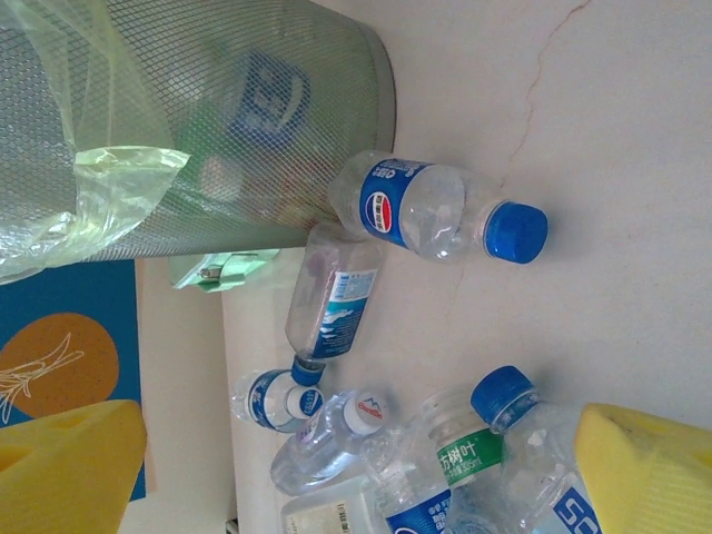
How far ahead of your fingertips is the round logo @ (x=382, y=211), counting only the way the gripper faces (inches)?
7.6 in
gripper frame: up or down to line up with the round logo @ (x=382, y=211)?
down
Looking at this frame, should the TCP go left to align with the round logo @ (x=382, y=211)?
no
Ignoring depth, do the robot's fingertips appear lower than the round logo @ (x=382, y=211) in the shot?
yes
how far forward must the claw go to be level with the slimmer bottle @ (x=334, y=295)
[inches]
9.1 in
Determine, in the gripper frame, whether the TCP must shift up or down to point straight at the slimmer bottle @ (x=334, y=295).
down
